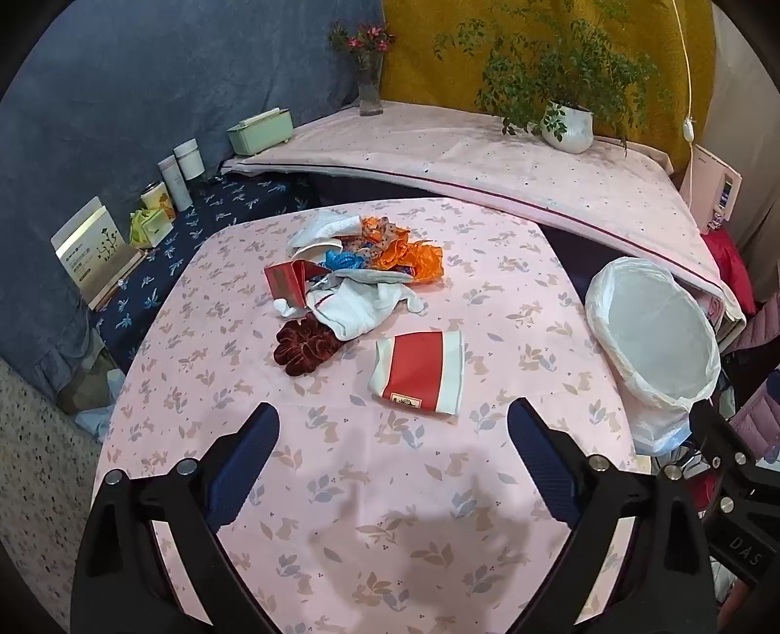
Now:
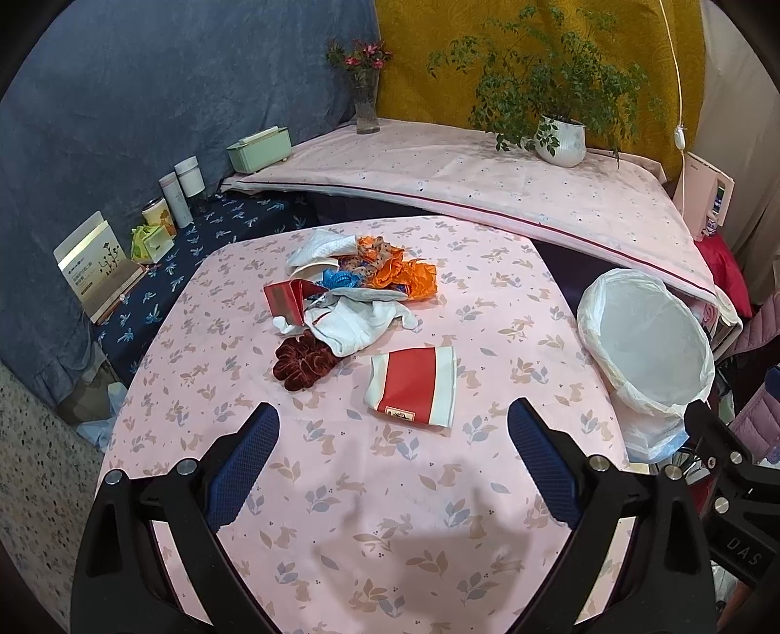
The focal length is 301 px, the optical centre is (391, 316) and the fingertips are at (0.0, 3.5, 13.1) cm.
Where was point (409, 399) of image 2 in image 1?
[415, 385]
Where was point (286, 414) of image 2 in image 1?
[287, 400]
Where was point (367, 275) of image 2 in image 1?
[371, 256]
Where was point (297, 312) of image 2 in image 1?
[298, 294]
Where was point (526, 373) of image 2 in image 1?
[534, 360]
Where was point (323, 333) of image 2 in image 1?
[326, 316]
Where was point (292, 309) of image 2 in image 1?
[293, 291]
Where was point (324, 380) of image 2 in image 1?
[327, 364]
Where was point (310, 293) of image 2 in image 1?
[313, 274]
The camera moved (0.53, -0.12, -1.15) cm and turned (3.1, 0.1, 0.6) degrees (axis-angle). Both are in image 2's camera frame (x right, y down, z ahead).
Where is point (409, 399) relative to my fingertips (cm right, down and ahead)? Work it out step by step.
In image 1: (415, 385)
Lens distortion: small
Corrected for the turn = (415, 385) rotated by (-3.1, -0.1, -0.6) degrees = (416, 402)
Shift in x = 416 - 409 = 7 px, too small to triangulate
Depth ≈ 27.0 cm
Right of the camera ≈ 1.7 cm
Down from the camera ≈ 7.6 cm
Offset = (right, down, depth) - fingertips = (1.7, 7.6, 27.0) - (0.0, 3.5, 13.1) = (1.7, 4.1, 13.9) cm
If I closed now, would that point be between the fingertips? no
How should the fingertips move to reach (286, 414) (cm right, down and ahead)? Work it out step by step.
In image 1: (287, 400)
Lens distortion: small
Corrected for the turn = (287, 400) rotated by (-3.1, -0.1, -0.6) degrees = (286, 419)
Shift in y = 419 - 414 = 5 px, too small to triangulate
Depth ≈ 30.3 cm
Right of the camera ≈ -11.4 cm
Down from the camera ≈ 10.7 cm
Offset = (right, down, depth) - fingertips = (-11.4, 10.7, 30.3) - (0.0, 3.5, 13.1) = (-11.4, 7.2, 17.2) cm
If I closed now, would that point be between the fingertips? no
